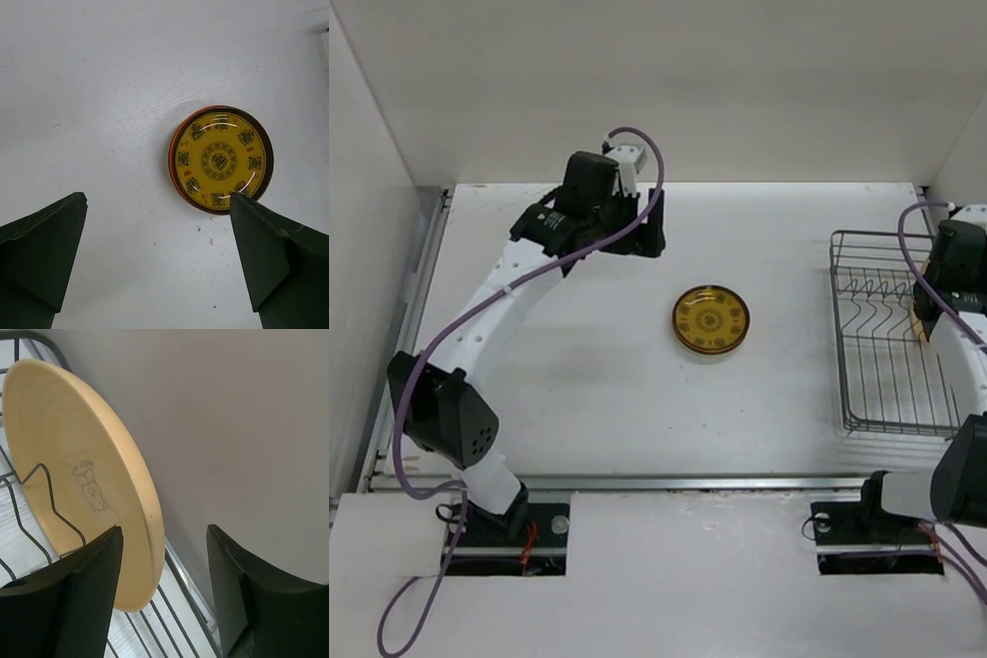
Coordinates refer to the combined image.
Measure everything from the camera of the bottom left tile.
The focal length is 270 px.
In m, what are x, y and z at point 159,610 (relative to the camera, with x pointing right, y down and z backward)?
(-0.007, 0.151, -0.347)

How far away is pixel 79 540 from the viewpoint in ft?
0.890

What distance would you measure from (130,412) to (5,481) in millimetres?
164

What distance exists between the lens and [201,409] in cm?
26.0

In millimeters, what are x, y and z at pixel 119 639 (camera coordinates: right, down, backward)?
(-53, 172, -316)

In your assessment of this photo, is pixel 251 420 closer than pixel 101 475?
No

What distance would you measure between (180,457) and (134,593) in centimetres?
17.1

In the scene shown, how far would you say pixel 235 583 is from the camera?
0.243 feet

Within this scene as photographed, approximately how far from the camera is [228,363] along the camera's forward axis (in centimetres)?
21.6

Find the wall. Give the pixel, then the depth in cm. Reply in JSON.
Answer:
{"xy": [282, 432], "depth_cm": 21.2}

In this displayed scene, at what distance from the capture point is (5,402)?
228 mm

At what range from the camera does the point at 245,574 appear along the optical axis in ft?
0.253

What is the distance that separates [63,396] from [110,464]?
5.4cm

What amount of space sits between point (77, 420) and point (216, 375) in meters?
0.122

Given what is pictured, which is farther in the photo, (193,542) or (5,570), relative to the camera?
(193,542)

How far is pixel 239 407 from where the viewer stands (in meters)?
0.229

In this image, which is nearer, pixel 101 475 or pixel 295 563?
pixel 101 475

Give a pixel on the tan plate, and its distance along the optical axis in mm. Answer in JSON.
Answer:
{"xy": [77, 466], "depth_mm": 226}

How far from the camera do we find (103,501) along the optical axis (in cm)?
21.7
